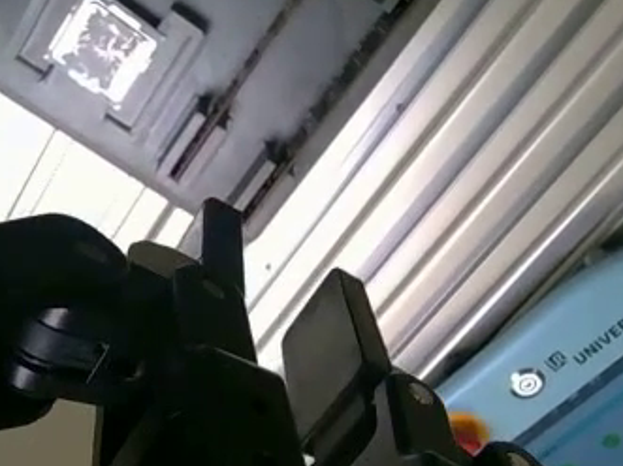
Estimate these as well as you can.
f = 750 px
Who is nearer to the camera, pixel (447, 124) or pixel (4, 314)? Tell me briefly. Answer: Pixel (4, 314) is closer.
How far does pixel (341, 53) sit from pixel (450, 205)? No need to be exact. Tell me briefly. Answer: Roughly 0.09 m.
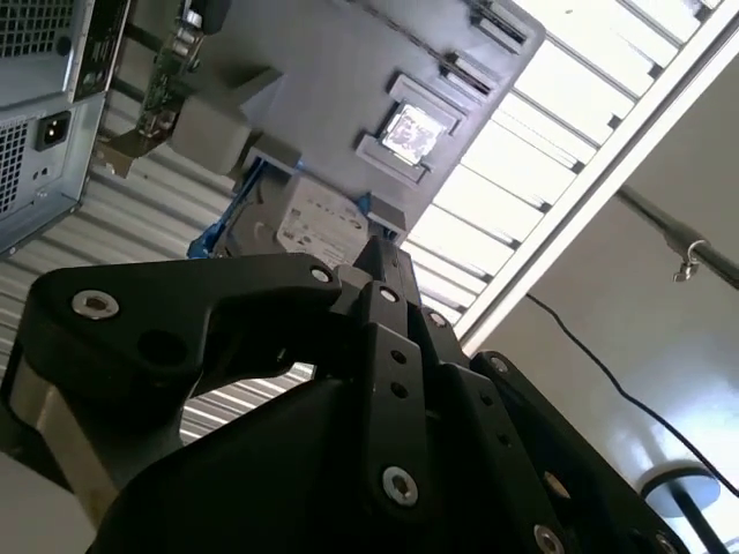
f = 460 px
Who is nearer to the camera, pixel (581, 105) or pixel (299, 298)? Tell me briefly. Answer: Pixel (299, 298) is closer.
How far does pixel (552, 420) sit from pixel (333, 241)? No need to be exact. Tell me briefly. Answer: Roughly 0.21 m.
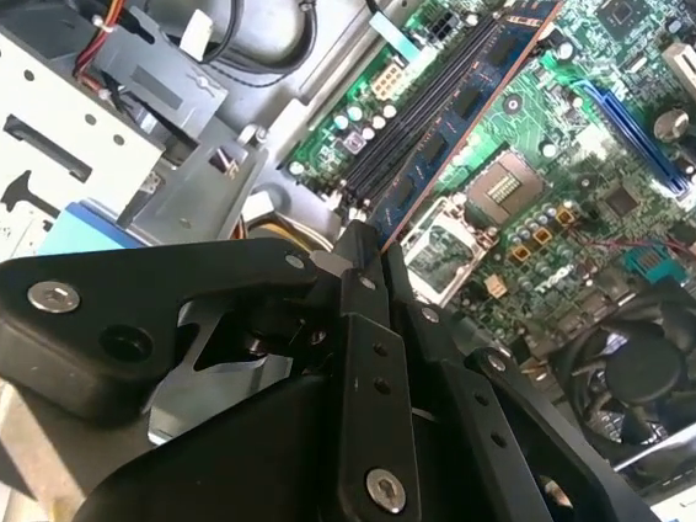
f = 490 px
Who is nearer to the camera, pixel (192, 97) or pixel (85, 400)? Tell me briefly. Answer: Pixel (85, 400) is closer.
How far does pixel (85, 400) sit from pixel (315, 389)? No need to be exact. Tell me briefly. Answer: Roughly 0.04 m.
